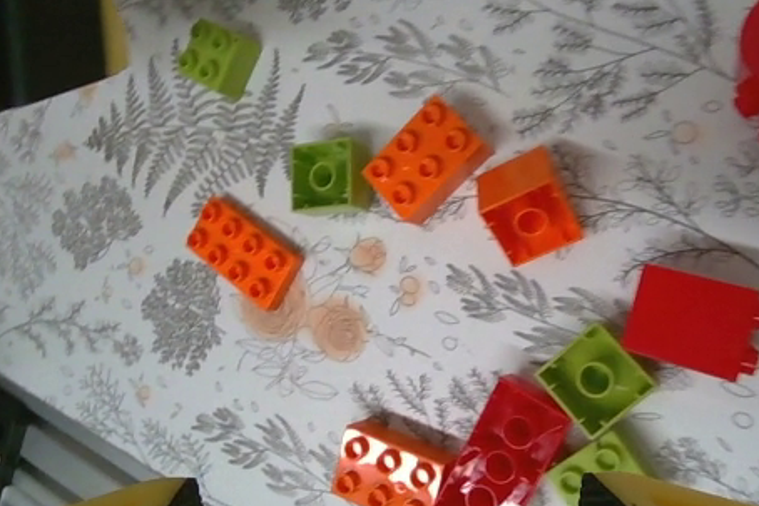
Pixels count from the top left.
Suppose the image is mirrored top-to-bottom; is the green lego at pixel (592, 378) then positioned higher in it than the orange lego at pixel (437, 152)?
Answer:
Yes.
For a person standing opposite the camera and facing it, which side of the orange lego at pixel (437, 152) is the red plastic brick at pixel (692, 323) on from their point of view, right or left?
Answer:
Left.
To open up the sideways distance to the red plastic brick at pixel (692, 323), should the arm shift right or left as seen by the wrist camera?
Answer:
Left.
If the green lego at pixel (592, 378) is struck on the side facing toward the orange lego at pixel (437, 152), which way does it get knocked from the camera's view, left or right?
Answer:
Right.
